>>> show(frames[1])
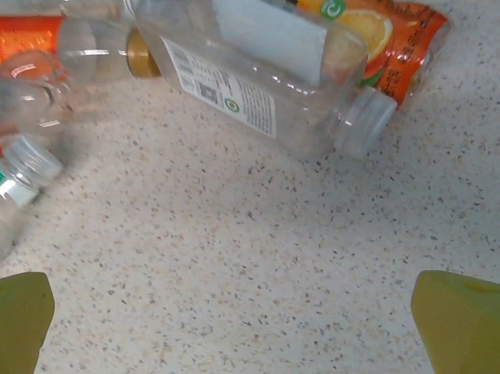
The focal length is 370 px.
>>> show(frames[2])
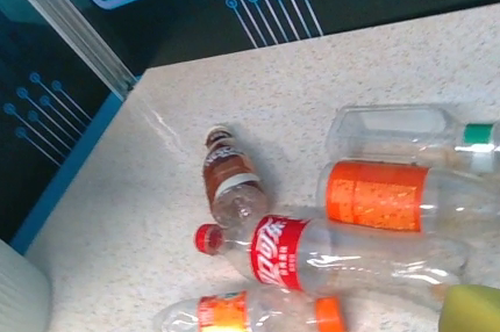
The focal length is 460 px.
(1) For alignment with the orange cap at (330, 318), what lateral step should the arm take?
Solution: right: 9.1 centimeters
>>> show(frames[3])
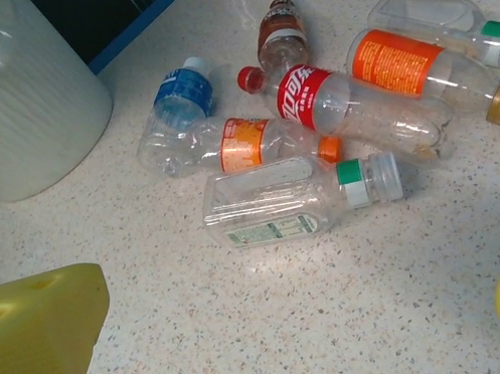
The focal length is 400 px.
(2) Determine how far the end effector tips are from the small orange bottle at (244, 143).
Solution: approx. 27.8 centimeters
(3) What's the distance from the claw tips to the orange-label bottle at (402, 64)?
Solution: approx. 29.4 centimeters
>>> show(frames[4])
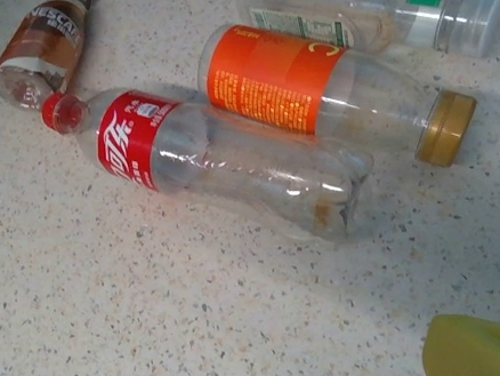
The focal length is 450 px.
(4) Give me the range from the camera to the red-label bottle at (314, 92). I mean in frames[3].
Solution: approx. 36.4 centimeters
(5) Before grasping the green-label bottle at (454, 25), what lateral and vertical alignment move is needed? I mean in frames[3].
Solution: right: 14.6 centimeters and up: 0.4 centimeters
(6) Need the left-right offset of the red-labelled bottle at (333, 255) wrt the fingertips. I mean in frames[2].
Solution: right: 9.6 centimeters
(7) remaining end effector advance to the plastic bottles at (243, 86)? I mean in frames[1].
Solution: approx. 14.4 centimeters
